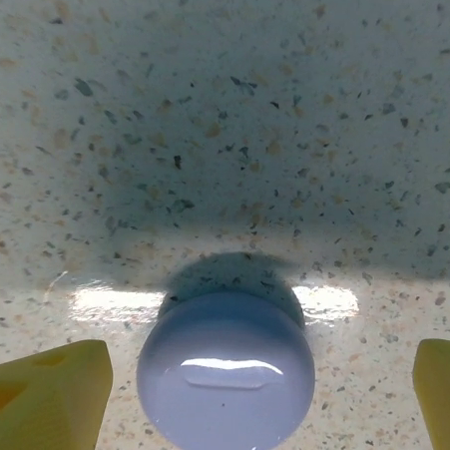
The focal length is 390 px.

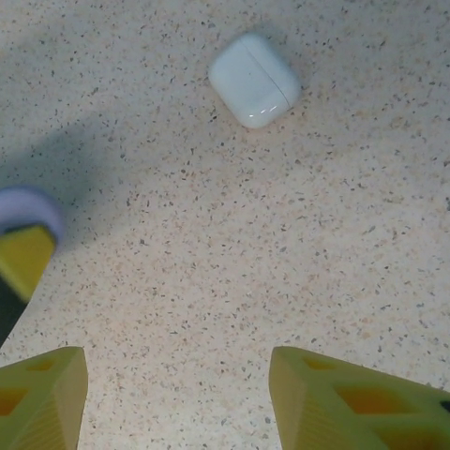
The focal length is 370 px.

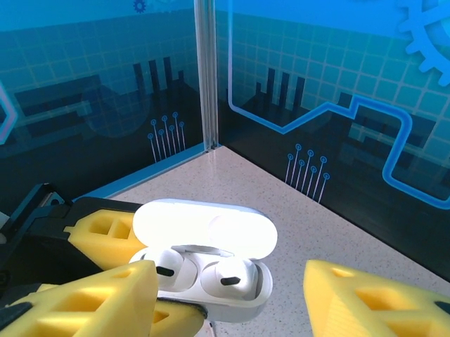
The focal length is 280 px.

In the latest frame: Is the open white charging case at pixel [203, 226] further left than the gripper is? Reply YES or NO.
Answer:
YES
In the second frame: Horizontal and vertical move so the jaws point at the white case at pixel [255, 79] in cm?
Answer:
right: 5.0 cm and up: 5.5 cm
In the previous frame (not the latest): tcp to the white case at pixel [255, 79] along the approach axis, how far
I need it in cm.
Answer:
about 17.9 cm
